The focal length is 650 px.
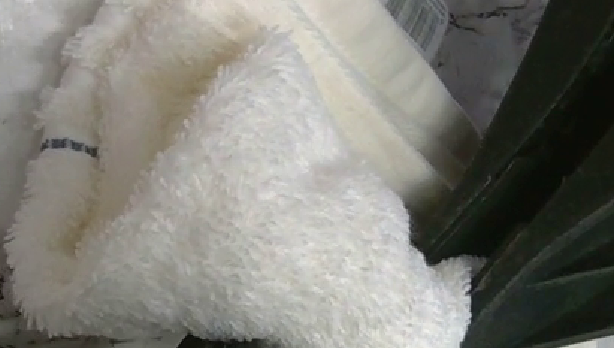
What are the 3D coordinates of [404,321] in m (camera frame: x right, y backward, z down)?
(0.019, -0.130, 0.030)

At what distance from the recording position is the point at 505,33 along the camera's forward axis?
0.787 ft

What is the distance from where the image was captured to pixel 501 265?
15.7 centimetres

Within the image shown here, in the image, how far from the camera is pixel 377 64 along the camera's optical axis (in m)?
0.17

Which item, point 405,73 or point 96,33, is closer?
point 96,33

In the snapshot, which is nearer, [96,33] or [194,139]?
[194,139]

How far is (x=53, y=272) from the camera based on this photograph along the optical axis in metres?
0.12

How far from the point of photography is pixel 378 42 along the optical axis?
17.2 cm

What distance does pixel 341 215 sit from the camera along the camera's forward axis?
0.12 metres

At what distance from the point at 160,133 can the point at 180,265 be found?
31 mm

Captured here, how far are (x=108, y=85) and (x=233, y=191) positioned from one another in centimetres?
4.0

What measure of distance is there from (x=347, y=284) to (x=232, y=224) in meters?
0.03

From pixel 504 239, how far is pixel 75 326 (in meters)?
0.11

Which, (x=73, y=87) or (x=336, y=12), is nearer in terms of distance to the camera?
(x=73, y=87)

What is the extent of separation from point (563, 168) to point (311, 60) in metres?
0.07

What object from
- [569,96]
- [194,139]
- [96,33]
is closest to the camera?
[194,139]

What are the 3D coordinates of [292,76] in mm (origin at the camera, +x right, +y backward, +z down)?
(-3, -123, -18)

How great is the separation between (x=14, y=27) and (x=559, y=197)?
123mm

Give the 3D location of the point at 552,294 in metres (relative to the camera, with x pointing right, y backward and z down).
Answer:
(0.063, -0.169, 0.031)

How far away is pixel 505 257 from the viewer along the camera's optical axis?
0.514ft

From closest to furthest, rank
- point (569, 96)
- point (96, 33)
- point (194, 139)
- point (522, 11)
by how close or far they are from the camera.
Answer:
point (194, 139), point (96, 33), point (569, 96), point (522, 11)

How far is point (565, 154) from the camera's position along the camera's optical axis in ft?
0.54

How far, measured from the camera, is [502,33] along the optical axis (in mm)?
239
